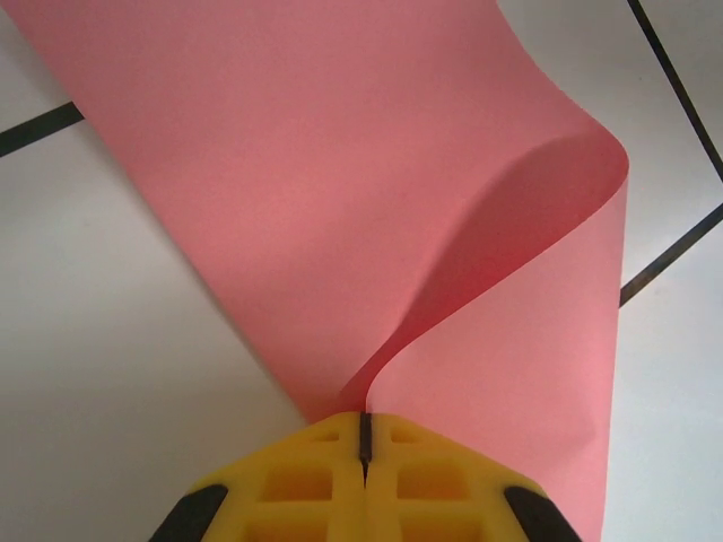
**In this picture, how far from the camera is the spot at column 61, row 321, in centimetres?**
8.2

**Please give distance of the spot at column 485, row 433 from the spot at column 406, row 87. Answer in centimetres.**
8.0

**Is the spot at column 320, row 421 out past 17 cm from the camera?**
No.

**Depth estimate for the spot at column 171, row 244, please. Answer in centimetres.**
8.8

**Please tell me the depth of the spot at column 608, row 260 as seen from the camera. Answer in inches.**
4.5

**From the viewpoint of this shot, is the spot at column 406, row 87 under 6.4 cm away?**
No.

